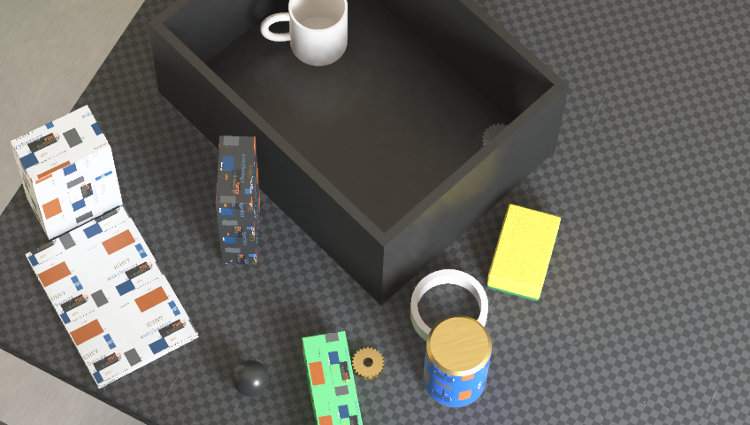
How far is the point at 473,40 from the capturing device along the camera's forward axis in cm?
260.4

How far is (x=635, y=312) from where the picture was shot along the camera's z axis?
2576mm

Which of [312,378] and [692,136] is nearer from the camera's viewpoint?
[312,378]

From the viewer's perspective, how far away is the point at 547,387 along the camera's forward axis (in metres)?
2.534

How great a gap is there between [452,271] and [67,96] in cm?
102.1

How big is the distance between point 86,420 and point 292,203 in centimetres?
72.9

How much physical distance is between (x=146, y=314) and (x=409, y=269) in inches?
12.47

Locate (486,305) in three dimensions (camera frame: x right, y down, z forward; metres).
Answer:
(0.132, 0.110, 2.551)

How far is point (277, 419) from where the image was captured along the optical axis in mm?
2512

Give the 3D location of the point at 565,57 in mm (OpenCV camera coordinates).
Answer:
(241, -196, 2724)

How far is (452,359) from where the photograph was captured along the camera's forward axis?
95.64 inches

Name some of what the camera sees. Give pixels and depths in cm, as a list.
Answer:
- ball (250, 378): 248.9 cm

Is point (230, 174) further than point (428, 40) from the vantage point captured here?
No

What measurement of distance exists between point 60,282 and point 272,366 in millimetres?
274

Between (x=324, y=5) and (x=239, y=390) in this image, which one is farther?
(x=324, y=5)

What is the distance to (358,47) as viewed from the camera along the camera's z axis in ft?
8.930

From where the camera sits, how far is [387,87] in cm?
269.8

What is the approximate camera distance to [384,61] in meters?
2.714
